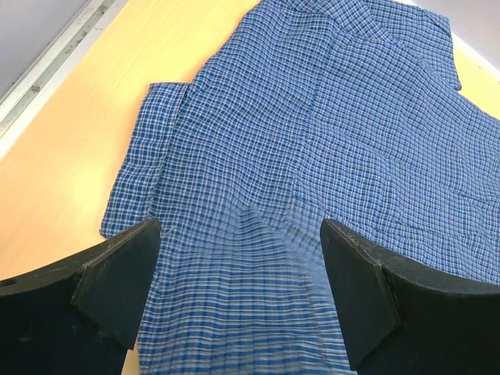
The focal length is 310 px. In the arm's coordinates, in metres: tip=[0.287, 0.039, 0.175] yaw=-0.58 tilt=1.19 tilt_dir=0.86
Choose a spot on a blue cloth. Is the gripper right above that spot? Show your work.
Blue cloth: at (329, 112)
Going straight down, the gripper lands at: (196, 251)
Error right in the image ≈ 0.164 m
Error up in the image ≈ 0.180 m
Image right, in the arm's axes = (cos(yaw), sin(yaw)) = (cos(-0.58), sin(-0.58)) = (0.836, -0.548)
Image up, in the arm's axes = (-sin(yaw), cos(yaw)) = (0.548, 0.836)
Move = error right × image right + error up × image up = 0.164 × (0.836, -0.548) + 0.180 × (0.548, 0.836) = (0.236, 0.061) m
Goal = tip + move = (0.287, 0.039) + (0.236, 0.061) = (0.523, 0.100) m
Length of the move = √(0.236² + 0.061²) = 0.244 m
Lined up (within 0.02 m)? 0.244 ≥ 0.02, so no
